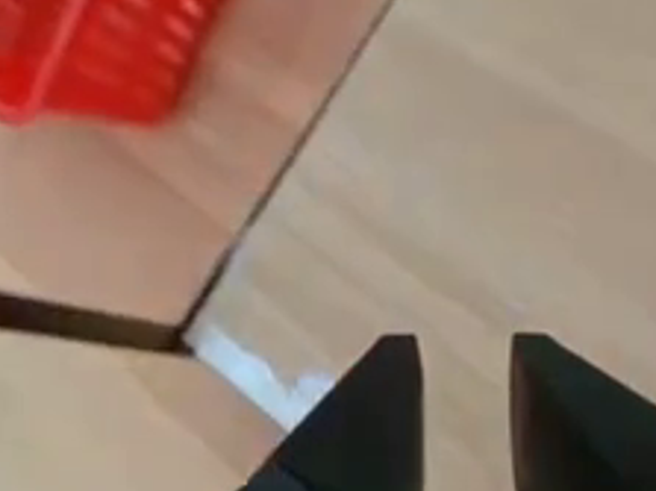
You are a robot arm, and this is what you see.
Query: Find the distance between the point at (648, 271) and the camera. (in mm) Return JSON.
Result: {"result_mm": 166}
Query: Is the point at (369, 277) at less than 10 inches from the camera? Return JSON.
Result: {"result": true}
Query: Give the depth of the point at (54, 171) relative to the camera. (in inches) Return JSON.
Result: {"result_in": 11.5}
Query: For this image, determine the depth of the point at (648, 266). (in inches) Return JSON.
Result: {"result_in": 6.6}
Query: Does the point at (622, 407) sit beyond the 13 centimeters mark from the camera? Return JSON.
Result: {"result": false}
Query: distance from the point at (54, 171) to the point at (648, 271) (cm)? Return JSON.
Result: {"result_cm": 19.0}
